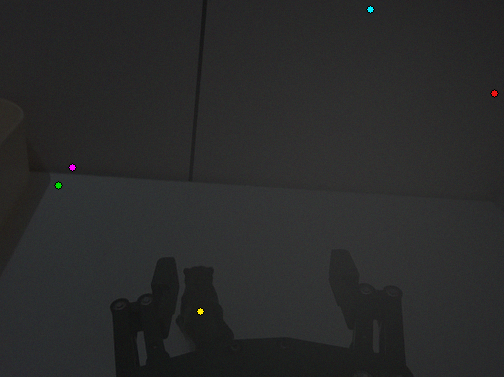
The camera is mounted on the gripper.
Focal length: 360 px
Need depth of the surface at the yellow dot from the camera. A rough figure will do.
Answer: 21cm
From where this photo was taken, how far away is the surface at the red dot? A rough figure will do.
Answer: 40cm
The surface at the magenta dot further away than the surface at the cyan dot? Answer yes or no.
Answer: yes
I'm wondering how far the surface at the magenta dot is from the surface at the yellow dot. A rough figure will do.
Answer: 28cm
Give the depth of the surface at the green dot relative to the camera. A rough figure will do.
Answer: 37cm
